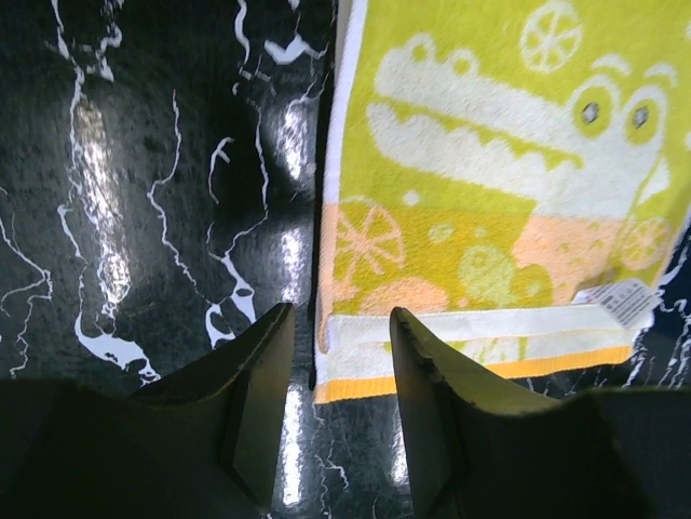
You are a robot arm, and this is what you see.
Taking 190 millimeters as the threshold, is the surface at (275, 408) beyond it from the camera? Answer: no
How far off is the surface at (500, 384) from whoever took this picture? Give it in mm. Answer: 81 millimeters or so.
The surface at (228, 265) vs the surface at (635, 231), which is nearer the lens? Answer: I'd say the surface at (228, 265).
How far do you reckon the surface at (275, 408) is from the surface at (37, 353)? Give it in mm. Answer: 135 millimeters
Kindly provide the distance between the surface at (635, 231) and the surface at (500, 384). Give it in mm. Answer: Somewhere around 231 millimeters.
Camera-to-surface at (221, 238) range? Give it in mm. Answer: 187 millimeters or so.
